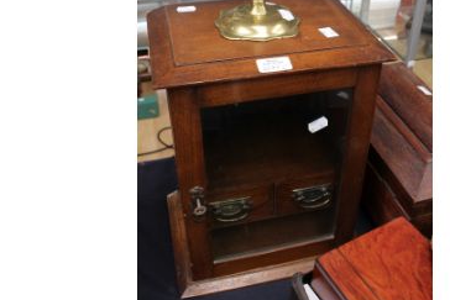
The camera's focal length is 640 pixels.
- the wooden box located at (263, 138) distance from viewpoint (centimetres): 89.4
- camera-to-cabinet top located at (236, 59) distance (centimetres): 74.7
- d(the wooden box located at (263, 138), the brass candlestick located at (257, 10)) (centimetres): 19.0
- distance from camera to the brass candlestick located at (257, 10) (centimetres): 80.6
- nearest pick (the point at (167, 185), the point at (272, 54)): point at (272, 54)
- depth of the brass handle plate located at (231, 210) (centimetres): 86.3
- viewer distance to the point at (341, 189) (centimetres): 88.9
